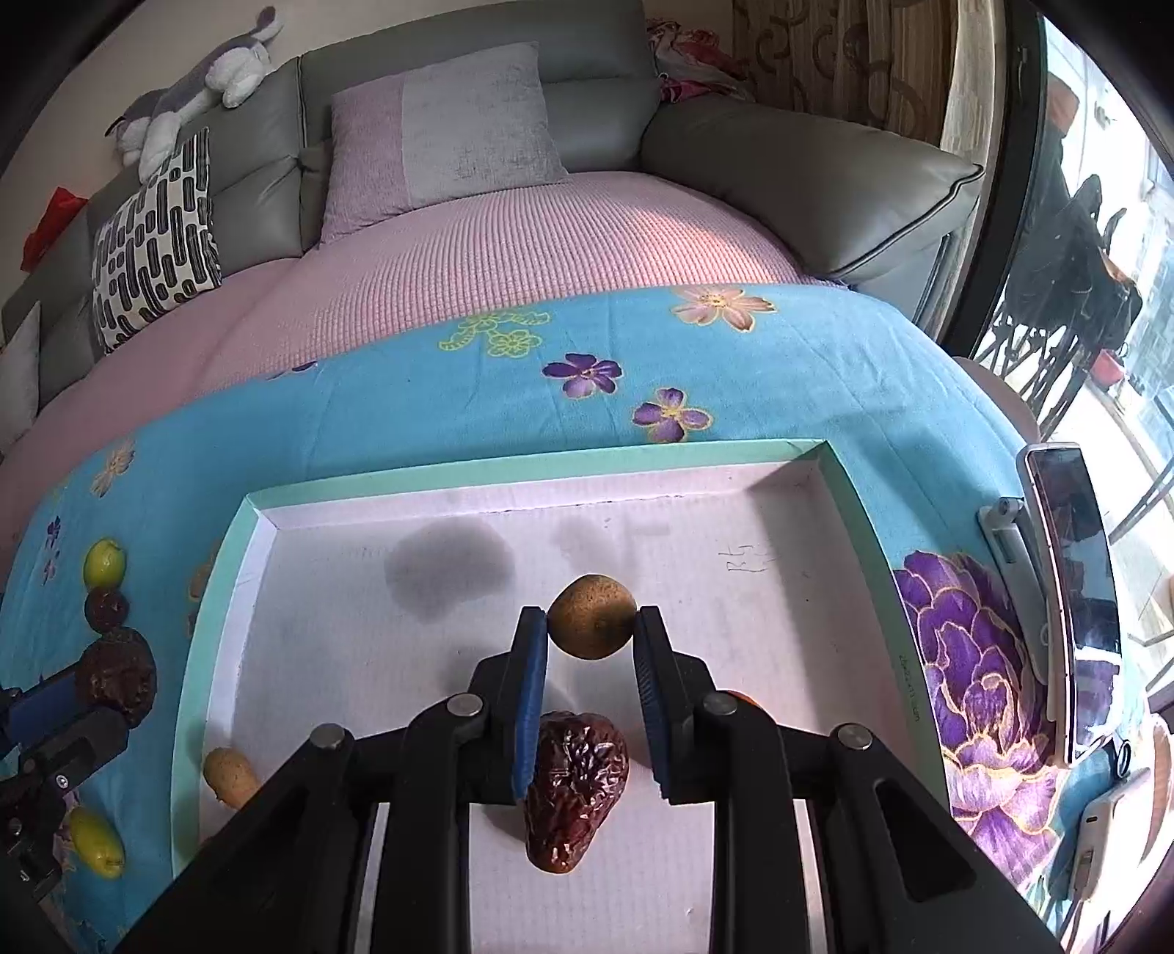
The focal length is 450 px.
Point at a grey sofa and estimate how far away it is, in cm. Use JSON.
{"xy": [808, 169], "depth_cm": 36.7}
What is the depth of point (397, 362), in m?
0.294
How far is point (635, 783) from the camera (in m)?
0.134
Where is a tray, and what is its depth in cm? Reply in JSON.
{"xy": [213, 624], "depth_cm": 15.2}
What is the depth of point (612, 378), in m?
0.263
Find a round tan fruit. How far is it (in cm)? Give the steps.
Pixel: (593, 617)
Endpoints: (561, 650), (624, 587)
Size in the image = sqrt((624 - 561)**2 + (650 - 587)**2) = 89 px
True size ~ 2.5 cm
Depth = focal length * true size / size in the image = 450 * 2.5 / 89 = 12.6 cm
